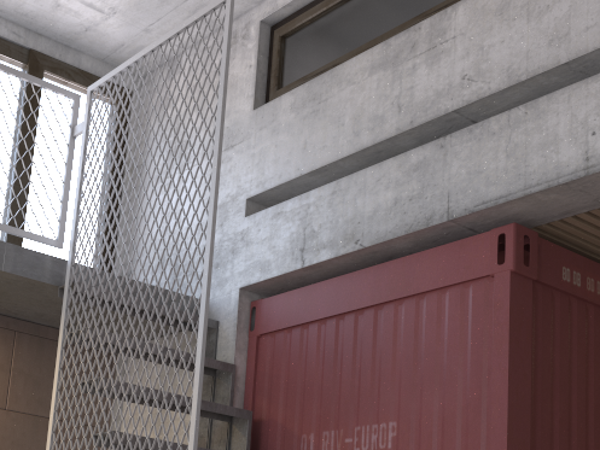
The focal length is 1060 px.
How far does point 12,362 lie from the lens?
21.0 ft

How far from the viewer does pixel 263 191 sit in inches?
247

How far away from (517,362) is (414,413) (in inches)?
23.5

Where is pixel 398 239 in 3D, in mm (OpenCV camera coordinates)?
(488, 78, 5313)

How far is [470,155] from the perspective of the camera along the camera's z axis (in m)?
5.06

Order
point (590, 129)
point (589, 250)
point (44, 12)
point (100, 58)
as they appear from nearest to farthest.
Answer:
point (590, 129)
point (589, 250)
point (44, 12)
point (100, 58)

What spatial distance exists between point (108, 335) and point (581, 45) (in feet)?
8.39

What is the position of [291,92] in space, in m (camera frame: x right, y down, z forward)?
(-0.05, -0.76, 6.35)

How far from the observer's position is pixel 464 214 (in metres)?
4.98

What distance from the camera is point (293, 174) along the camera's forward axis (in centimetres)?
610

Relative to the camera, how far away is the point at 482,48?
17.1 ft

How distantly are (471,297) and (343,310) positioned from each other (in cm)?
85

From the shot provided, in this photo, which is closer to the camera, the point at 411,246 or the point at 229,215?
the point at 411,246

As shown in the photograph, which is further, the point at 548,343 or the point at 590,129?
the point at 548,343

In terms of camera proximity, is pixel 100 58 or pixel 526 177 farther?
pixel 100 58

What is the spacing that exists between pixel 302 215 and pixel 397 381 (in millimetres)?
1213

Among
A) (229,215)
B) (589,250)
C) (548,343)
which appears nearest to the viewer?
(548,343)

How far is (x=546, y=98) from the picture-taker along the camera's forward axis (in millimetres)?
4810

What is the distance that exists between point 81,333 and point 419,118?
203cm

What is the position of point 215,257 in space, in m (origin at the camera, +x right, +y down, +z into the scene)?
(-0.52, 0.20, 6.48)

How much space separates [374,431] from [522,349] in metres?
0.89

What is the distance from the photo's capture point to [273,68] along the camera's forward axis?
6.69 meters

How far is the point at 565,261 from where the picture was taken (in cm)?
510
